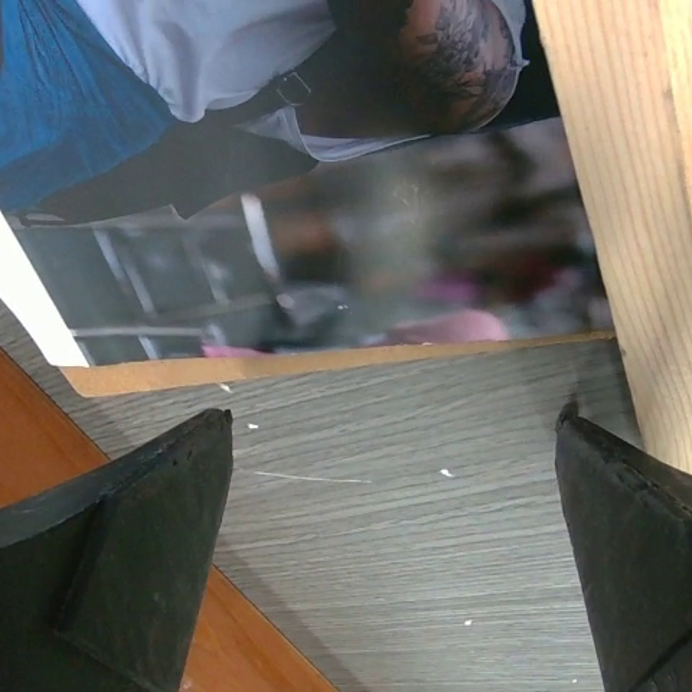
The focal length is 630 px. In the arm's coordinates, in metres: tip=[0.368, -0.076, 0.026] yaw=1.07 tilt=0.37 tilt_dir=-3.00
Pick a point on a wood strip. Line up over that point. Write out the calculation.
Wood strip: at (622, 43)
Spot straight below the gripper: (402, 399)
Error right in the picture ≈ 0.037 m
Error up in the picture ≈ 0.085 m
Picture right, in the arm's axes = (cos(yaw), sin(yaw)) = (cos(1.07), sin(1.07)) = (0.480, 0.877)
Picture up, in the arm's axes = (-sin(yaw), cos(yaw)) = (-0.877, 0.480)
Move = error right · picture right + error up · picture up = 0.037 · (0.480, 0.877) + 0.085 · (-0.877, 0.480) = (-0.057, 0.073) m
Target = tip + move = (0.368, -0.076) + (-0.057, 0.073) = (0.311, -0.003) m
Length of the move = √((-0.057)² + 0.073²) = 0.093 m
Lined up before moving (within 0.02 m)? 0.093 ≥ 0.02, so no
